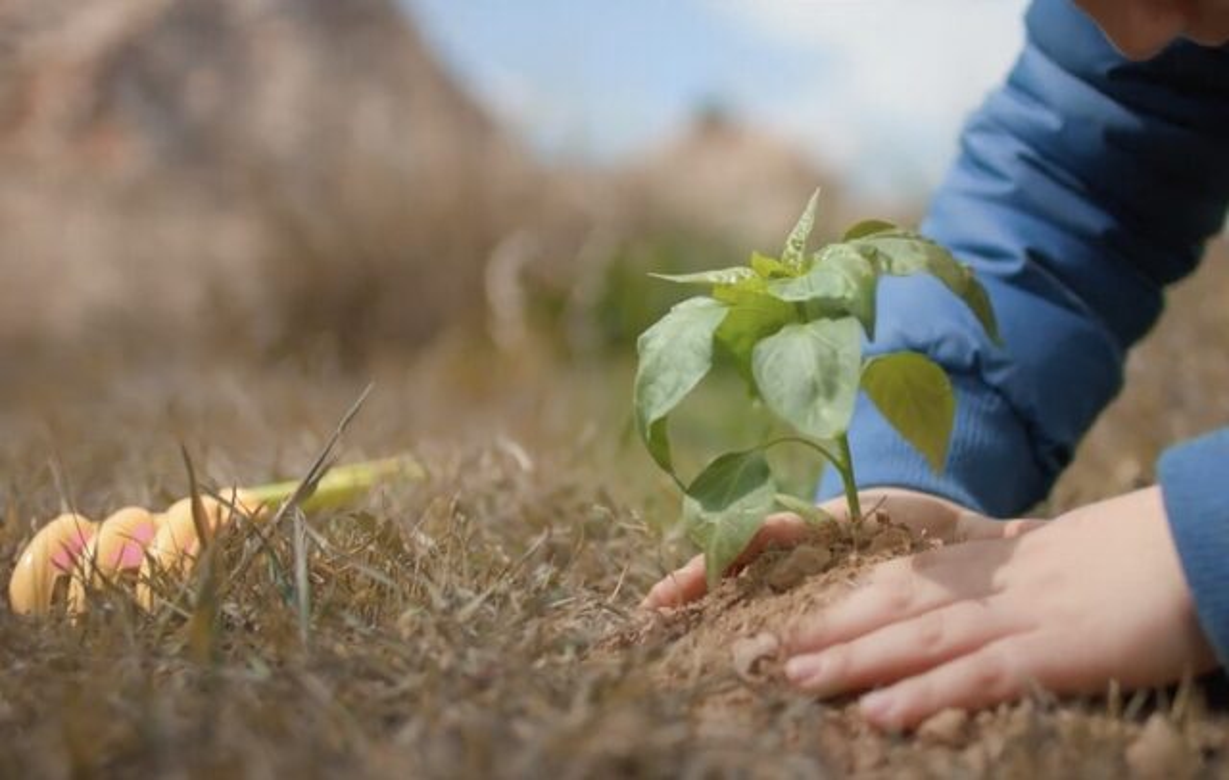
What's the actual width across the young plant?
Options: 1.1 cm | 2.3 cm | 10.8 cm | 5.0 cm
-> 10.8 cm
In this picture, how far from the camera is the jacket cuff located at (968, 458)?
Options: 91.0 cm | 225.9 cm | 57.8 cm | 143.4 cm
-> 91.0 cm
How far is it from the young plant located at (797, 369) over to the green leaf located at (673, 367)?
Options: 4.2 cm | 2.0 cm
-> 4.2 cm
